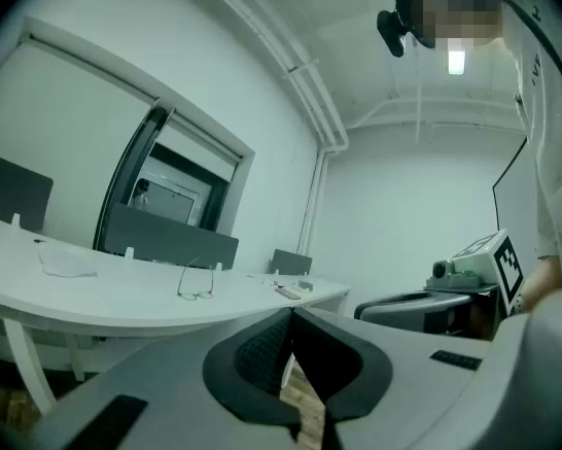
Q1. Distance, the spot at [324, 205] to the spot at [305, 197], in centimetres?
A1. Around 37 cm.

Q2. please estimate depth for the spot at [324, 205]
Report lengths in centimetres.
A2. Looks like 232 cm.

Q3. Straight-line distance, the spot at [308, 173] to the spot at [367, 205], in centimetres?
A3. Estimated: 96 cm.

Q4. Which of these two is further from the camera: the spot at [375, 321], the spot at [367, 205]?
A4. The spot at [367, 205] is further away.

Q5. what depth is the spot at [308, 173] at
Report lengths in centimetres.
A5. The spot at [308, 173] sits about 221 cm away.

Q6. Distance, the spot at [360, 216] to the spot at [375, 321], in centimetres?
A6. I'd say 213 cm.

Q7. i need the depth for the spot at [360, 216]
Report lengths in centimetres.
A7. The spot at [360, 216] sits about 196 cm away.

